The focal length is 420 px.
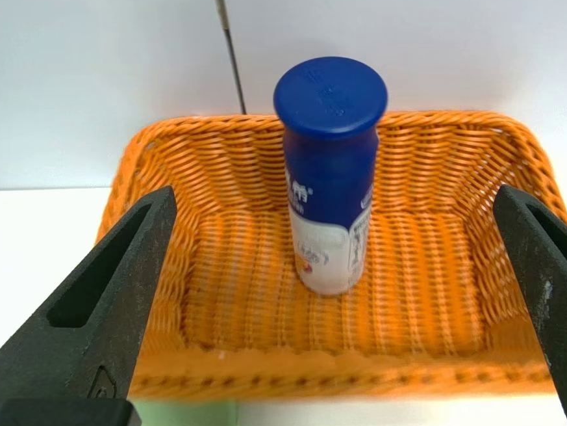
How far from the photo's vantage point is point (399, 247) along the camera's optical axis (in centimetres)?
34.4

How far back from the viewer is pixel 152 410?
11.58 inches

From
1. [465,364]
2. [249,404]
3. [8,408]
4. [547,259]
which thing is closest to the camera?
[8,408]

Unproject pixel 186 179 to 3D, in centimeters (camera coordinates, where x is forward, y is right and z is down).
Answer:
(35.6, -8.1, -2.8)

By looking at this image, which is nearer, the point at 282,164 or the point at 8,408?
the point at 8,408

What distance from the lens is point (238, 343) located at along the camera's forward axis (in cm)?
31.1

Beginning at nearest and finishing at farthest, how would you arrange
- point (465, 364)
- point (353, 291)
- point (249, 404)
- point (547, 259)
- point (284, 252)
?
point (547, 259) < point (465, 364) < point (249, 404) < point (353, 291) < point (284, 252)

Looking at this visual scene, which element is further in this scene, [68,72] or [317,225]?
[68,72]

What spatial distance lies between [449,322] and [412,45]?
0.197 metres

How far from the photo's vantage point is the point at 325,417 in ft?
0.934

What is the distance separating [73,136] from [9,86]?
0.188 feet

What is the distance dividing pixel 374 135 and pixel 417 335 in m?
0.171

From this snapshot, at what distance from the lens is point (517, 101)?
31.5cm

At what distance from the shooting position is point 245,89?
1.035 feet

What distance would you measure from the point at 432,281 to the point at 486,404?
0.301 feet

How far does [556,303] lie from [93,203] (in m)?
0.403

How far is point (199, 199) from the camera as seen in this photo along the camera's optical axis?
36.9cm

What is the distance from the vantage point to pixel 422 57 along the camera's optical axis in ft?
0.943

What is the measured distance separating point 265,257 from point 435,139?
0.163m

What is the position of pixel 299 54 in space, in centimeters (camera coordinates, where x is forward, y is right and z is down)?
(28.9, 1.1, -10.8)

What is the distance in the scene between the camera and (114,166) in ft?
1.287

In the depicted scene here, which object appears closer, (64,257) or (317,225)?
(317,225)

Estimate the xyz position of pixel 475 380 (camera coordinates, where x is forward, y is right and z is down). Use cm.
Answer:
(20.8, 9.7, 8.5)
